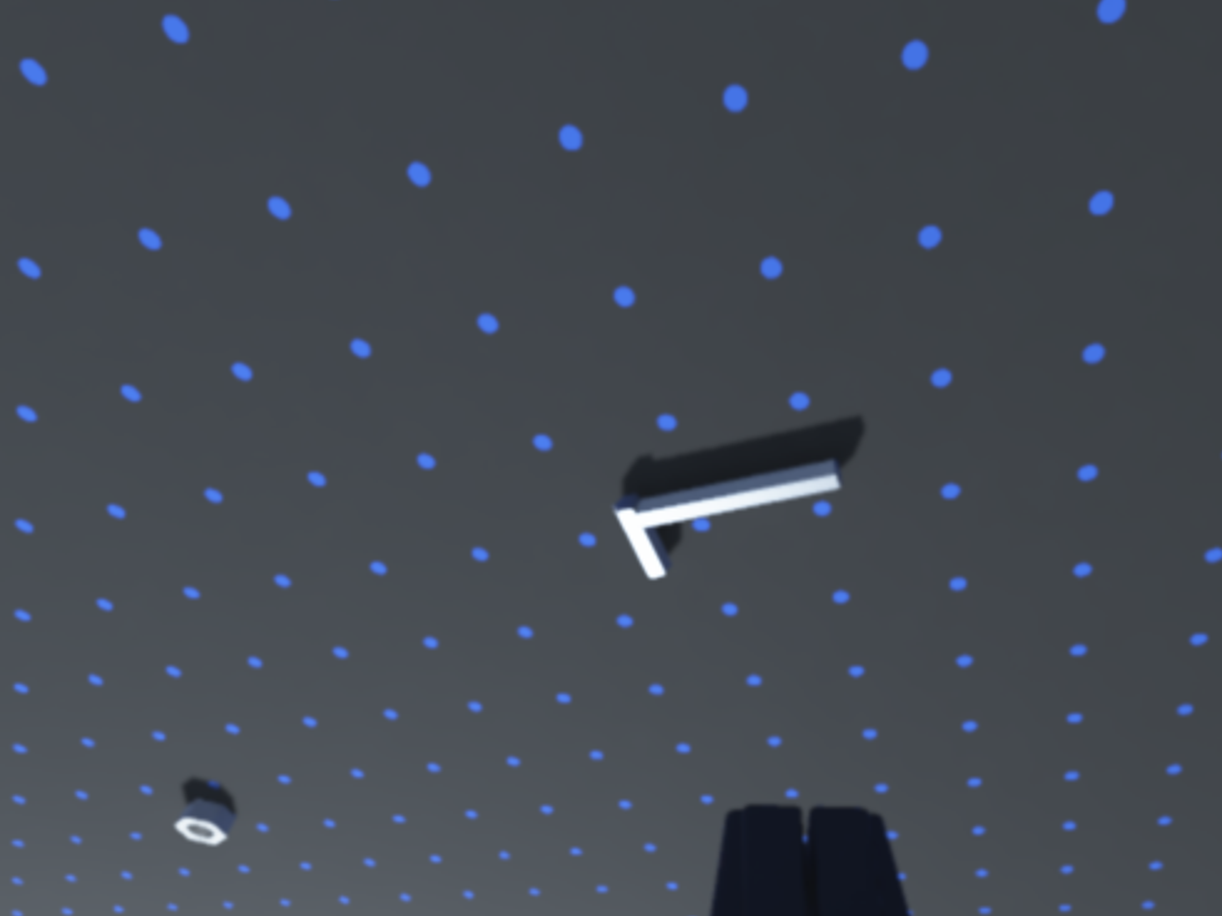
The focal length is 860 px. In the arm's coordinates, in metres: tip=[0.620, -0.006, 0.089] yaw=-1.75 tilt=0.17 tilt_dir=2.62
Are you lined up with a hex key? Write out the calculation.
Hex key: at (715, 501)
Going straight down, the gripper lands at: (809, 503)
Error right in the image ≈ -0.018 m
Error up in the image ≈ 0.003 m
Image right, in the arm's axes = (cos(yaw), sin(yaw)) = (cos(-1.75), sin(-1.75)) = (-0.178, -0.984)
Image up, in the arm's axes = (-sin(yaw), cos(yaw)) = (0.984, -0.178)
Move = error right × image right + error up × image up = -0.018 × (-0.178, -0.984) + 0.003 × (0.984, -0.178) = (0.006, 0.017) m
Target = tip + move = (0.620, -0.006) + (0.006, 0.017) = (0.626, 0.011) m
Length of the move = √(0.006² + 0.017²) = 0.018 m
Lined up (within 0.02 m)? 0.018 < 0.02, so yes
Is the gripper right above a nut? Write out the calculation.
Nut: at (205, 822)
Going straight down, the gripper lands at: (809, 503)
Error right in the image ≈ -0.169 m
Error up in the image ≈ -0.131 m
Image right, in the arm's axes = (cos(yaw), sin(yaw)) = (cos(-1.75), sin(-1.75)) = (-0.178, -0.984)
Image up, in the arm's axes = (-sin(yaw), cos(yaw)) = (0.984, -0.178)
Move = error right × image right + error up × image up = -0.169 × (-0.178, -0.984) + (-0.131) × (0.984, -0.178) = (-0.099, 0.190) m
Target = tip + move = (0.620, -0.006) + (-0.099, 0.190) = (0.521, 0.184) m
Length of the move = √((-0.099)² + 0.190²) = 0.214 m
Lined up (within 0.02 m)? 0.214 ≥ 0.02, so no
